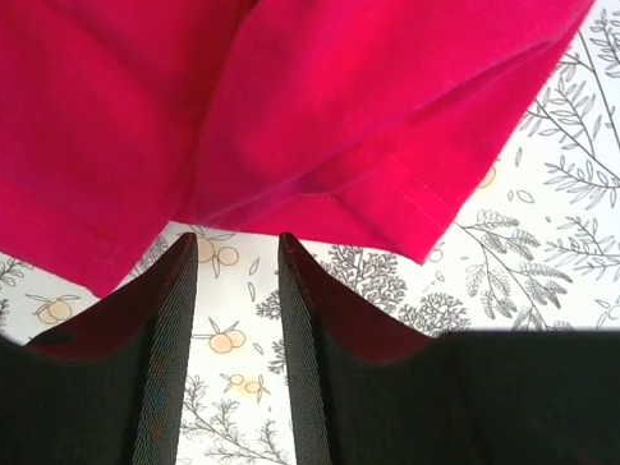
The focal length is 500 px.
- left or right from the jaws to the red cloth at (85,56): Left.
- the red cloth distance along gripper axis: 36 millimeters.
